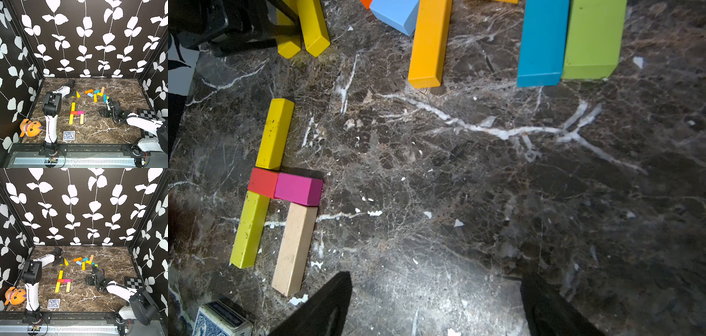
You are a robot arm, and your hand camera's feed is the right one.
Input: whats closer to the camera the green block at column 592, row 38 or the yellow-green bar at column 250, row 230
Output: The green block
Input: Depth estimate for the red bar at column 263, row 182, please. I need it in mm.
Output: 242 millimetres
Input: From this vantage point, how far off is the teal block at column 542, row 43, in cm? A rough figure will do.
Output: 14 centimetres
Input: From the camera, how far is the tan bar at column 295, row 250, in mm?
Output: 205 millimetres
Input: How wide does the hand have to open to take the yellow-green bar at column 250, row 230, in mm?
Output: 32 millimetres
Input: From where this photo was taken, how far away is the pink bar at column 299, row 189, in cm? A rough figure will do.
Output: 21 centimetres
